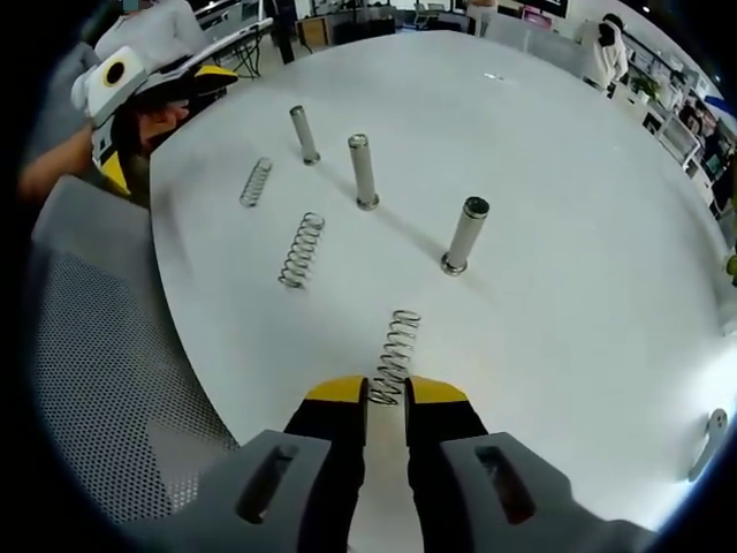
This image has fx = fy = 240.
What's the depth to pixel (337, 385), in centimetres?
9.4 cm
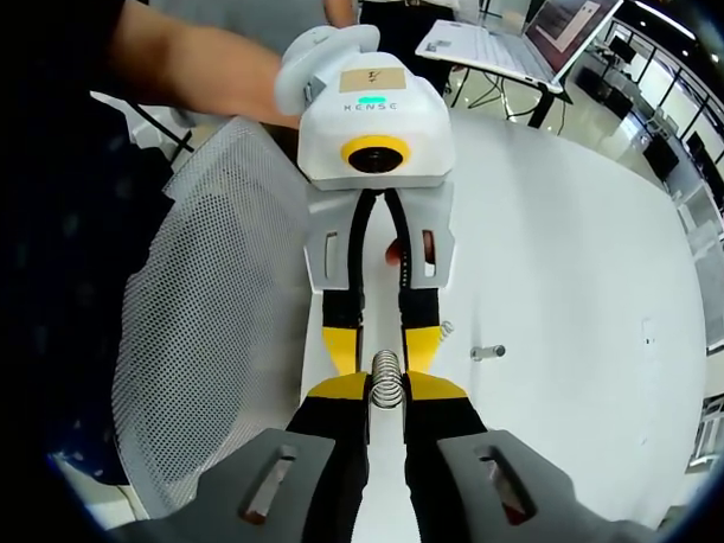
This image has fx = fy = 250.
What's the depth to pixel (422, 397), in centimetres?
8.2 cm
